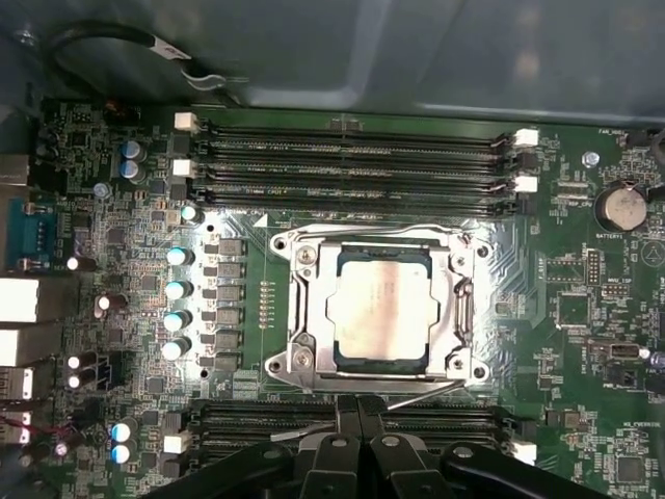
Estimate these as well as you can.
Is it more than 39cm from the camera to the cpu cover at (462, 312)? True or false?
False
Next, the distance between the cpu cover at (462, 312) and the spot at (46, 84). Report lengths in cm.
20.2cm
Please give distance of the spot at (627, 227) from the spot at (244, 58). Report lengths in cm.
18.5cm
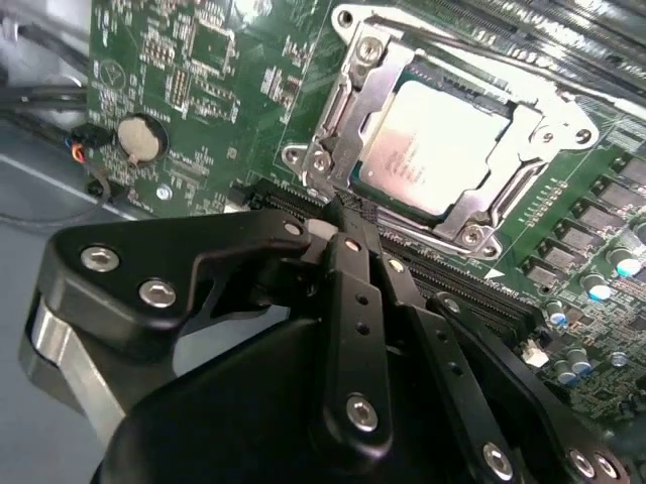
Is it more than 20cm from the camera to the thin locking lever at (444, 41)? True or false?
False
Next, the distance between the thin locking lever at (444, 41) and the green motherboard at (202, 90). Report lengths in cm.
9.6cm
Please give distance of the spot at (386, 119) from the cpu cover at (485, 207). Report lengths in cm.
5.2cm
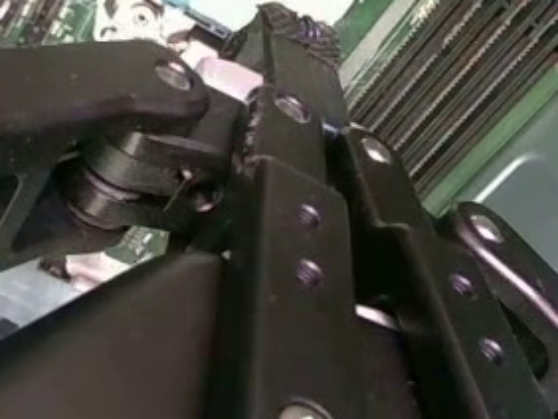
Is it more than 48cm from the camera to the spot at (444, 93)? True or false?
False
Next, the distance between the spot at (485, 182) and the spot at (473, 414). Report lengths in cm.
17.3cm
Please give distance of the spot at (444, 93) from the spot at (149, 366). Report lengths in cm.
17.6cm
